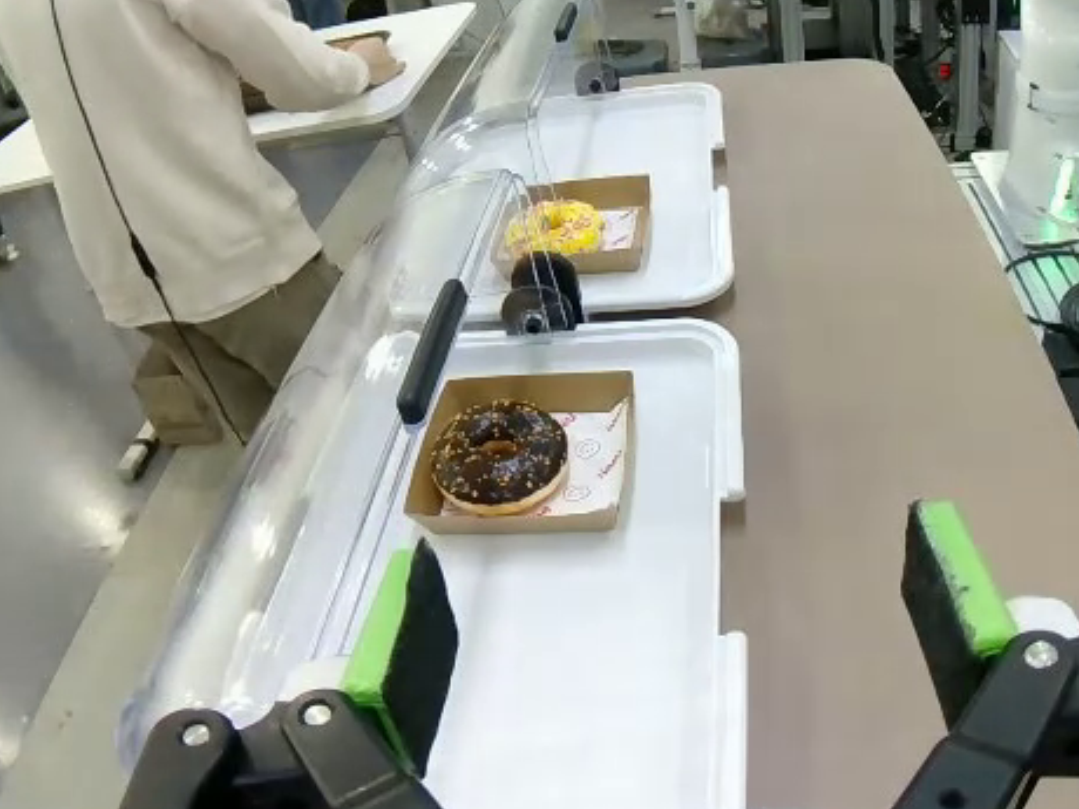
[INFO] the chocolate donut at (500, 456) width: 9.1 centimeters
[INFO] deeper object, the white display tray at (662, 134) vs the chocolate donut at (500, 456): The white display tray
